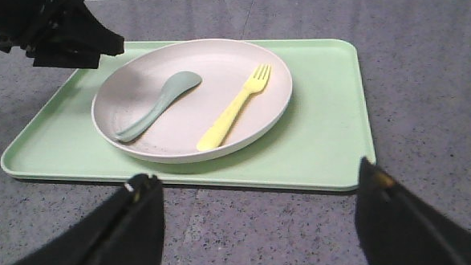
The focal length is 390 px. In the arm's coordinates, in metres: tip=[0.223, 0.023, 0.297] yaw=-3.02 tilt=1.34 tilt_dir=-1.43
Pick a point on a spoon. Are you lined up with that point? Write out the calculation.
Spoon: at (155, 109)
Where the gripper would land if lowered straight down: below the image
Offset right in the image ≈ -0.132 m
Offset up in the image ≈ 0.291 m
Image right, in the arm's axes = (cos(yaw), sin(yaw)) = (cos(-3.02), sin(-3.02)) = (-0.993, -0.121)
Image up, in the arm's axes = (-sin(yaw), cos(yaw)) = (0.121, -0.993)
Move = offset right × image right + offset up × image up = -0.132 × (-0.993, -0.121) + 0.291 × (0.121, -0.993) = (0.166, -0.273) m
Goal = tip + move = (0.223, 0.023) + (0.166, -0.273) = (0.389, -0.250) m
Distance to move = √(0.166² + (-0.273)²) = 0.320 m
Lined up (within 0.02 m)? 0.320 ≥ 0.02, so no
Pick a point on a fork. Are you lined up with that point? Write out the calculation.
Fork: at (234, 109)
Where the gripper would land if lowered straight down: below the image
Offset right in the image ≈ -0.038 m
Offset up in the image ≈ 0.279 m
Image right, in the arm's axes = (cos(yaw), sin(yaw)) = (cos(-3.02), sin(-3.02)) = (-0.993, -0.121)
Image up, in the arm's axes = (-sin(yaw), cos(yaw)) = (0.121, -0.993)
Move = offset right × image right + offset up × image up = -0.038 × (-0.993, -0.121) + 0.279 × (0.121, -0.993) = (0.071, -0.272) m
Goal = tip + move = (0.223, 0.023) + (0.071, -0.272) = (0.294, -0.249) m
Distance to move = √(0.071² + (-0.272)²) = 0.281 m
Lined up (within 0.02 m)? 0.281 ≥ 0.02, so no
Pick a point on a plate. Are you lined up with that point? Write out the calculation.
Plate: at (277, 89)
Where the gripper would land if lowered straight down: below the image
Offset right in the image ≈ 0.012 m
Offset up in the image ≈ 0.309 m
Image right, in the arm's axes = (cos(yaw), sin(yaw)) = (cos(-3.02), sin(-3.02)) = (-0.993, -0.121)
Image up, in the arm's axes = (-sin(yaw), cos(yaw)) = (0.121, -0.993)
Move = offset right × image right + offset up × image up = 0.012 × (-0.993, -0.121) + 0.309 × (0.121, -0.993) = (0.025, -0.308) m
Goal = tip + move = (0.223, 0.023) + (0.025, -0.308) = (0.248, -0.285) m
Distance to move = √(0.025² + (-0.308)²) = 0.309 m
Lined up (within 0.02 m)? 0.309 ≥ 0.02, so no
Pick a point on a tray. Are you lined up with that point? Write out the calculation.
Tray: at (323, 109)
Where the gripper would land if lowered straight down: below the image
Offset right in the image ≈ 0.060 m
Offset up in the image ≈ 0.280 m
Image right, in the arm's axes = (cos(yaw), sin(yaw)) = (cos(-3.02), sin(-3.02)) = (-0.993, -0.121)
Image up, in the arm's axes = (-sin(yaw), cos(yaw)) = (0.121, -0.993)
Move = offset right × image right + offset up × image up = 0.060 × (-0.993, -0.121) + 0.280 × (0.121, -0.993) = (-0.026, -0.285) m
Goal = tip + move = (0.223, 0.023) + (-0.026, -0.285) = (0.197, -0.262) m
Distance to move = √((-0.026)² + (-0.285)²) = 0.286 m
Lined up (within 0.02 m)? 0.286 ≥ 0.02, so no
